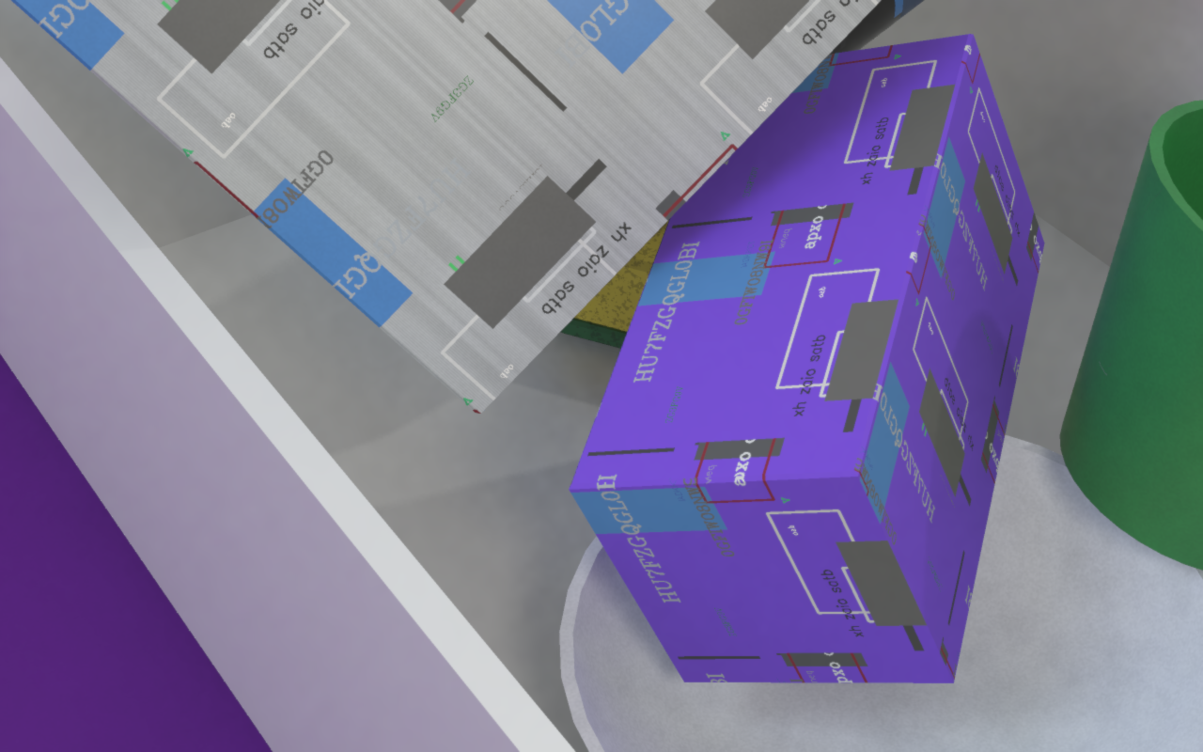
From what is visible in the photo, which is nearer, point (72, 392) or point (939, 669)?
point (939, 669)

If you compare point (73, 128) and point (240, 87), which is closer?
point (240, 87)

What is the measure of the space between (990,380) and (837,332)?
64 millimetres

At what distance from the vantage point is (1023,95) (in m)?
0.637

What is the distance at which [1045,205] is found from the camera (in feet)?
2.123

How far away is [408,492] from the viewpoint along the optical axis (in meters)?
0.559

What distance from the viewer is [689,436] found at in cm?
42.7

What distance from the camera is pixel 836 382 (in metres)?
0.421

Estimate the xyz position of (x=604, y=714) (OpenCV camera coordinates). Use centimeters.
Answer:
(0.1, 7.5, 46.5)

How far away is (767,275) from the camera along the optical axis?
453mm

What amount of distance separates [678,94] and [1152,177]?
0.335ft

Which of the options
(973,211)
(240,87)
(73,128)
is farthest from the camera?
(73,128)

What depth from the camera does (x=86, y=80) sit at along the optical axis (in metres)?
0.599

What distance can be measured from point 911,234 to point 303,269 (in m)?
0.247

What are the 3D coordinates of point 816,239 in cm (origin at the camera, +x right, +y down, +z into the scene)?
(4.7, -3.0, 45.5)

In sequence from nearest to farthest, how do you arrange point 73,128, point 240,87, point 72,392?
point 240,87 < point 72,392 < point 73,128

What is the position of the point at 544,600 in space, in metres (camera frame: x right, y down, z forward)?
(-0.014, 0.056, 0.528)

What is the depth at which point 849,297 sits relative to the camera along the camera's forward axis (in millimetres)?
438

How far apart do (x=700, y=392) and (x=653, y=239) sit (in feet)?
0.526

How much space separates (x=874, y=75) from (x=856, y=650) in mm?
136

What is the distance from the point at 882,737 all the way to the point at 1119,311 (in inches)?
4.44

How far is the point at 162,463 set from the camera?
0.485m
